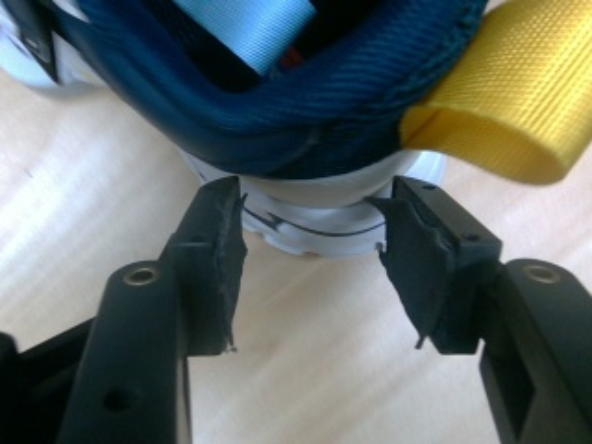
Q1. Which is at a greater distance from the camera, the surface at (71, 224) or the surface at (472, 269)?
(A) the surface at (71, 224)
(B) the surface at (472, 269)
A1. A

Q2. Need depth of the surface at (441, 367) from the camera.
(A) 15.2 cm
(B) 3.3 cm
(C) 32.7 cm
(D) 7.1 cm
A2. A

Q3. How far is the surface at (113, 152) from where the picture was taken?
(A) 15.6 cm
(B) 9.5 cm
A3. A

